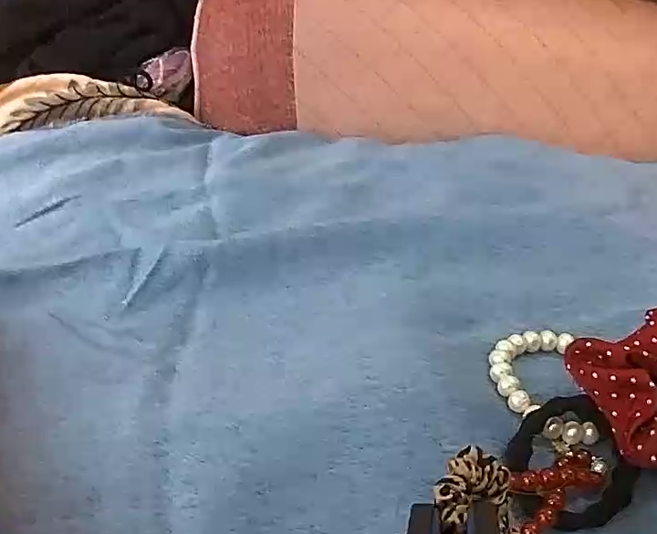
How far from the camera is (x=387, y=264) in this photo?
0.998ft

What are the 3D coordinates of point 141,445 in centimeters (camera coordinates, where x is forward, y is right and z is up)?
(20.7, -7.7, -6.6)

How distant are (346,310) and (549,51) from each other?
1.195ft

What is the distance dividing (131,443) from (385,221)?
197mm

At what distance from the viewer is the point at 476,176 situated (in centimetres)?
40.9

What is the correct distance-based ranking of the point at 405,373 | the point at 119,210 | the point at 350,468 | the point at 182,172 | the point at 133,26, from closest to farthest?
1. the point at 350,468
2. the point at 405,373
3. the point at 119,210
4. the point at 182,172
5. the point at 133,26

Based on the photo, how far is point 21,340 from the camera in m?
0.265

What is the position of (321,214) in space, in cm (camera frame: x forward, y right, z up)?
(35.5, -0.5, 3.3)

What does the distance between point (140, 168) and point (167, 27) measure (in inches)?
8.84

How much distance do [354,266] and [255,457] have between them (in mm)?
132

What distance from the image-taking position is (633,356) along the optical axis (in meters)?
0.194

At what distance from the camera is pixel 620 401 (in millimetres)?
189

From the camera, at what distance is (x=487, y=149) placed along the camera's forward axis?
18.18 inches

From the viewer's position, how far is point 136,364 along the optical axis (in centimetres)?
24.7

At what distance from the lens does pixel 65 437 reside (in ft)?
0.692

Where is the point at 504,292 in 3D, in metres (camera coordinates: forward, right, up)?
(0.284, 0.092, -0.012)

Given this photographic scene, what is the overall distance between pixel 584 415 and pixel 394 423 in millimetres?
79

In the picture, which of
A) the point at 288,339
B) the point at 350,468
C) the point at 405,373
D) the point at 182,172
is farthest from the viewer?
the point at 182,172

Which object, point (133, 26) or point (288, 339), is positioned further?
point (133, 26)

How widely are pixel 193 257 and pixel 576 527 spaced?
0.771 ft

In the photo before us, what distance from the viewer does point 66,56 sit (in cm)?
53.3

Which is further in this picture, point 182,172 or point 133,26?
point 133,26

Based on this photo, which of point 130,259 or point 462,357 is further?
point 130,259
